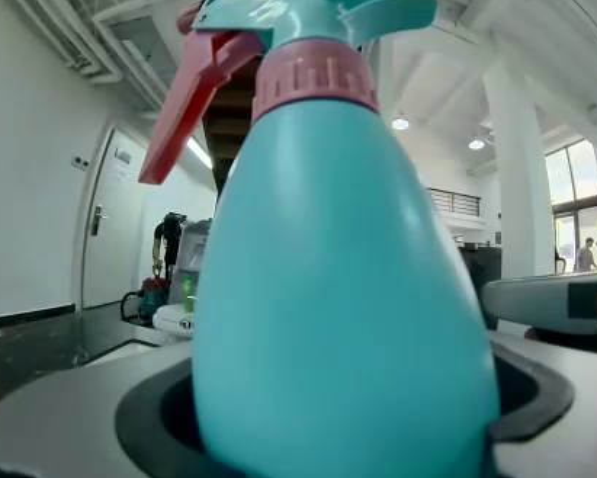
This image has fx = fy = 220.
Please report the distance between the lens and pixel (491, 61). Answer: approx. 86.8 centimetres
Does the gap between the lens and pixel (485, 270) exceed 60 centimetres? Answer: yes
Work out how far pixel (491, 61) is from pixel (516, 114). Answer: approx. 54.2 centimetres
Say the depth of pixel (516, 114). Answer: approx. 75.9 centimetres
